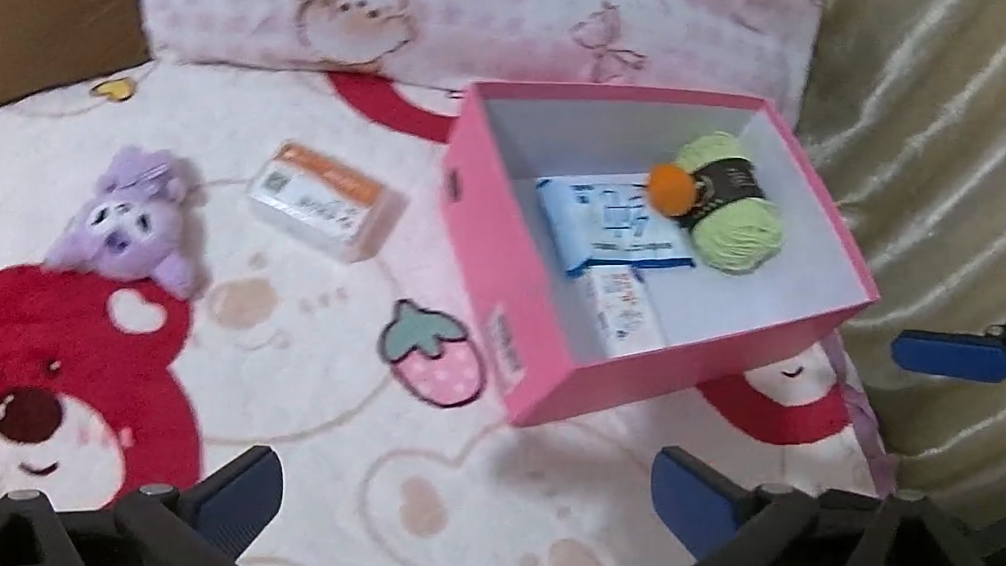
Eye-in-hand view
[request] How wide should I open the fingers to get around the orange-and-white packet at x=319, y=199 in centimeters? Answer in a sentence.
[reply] The physical width of the orange-and-white packet at x=319, y=199 comes out to 6.2 centimeters.
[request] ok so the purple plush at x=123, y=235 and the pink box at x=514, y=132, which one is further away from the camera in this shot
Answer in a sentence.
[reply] Depth comparison of the purple plush at x=123, y=235 and the pink box at x=514, y=132: the farther is the pink box.
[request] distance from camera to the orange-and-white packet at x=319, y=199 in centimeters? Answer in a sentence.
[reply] In this image, the depth of the orange-and-white packet at x=319, y=199 is roughly 40.3 centimeters.
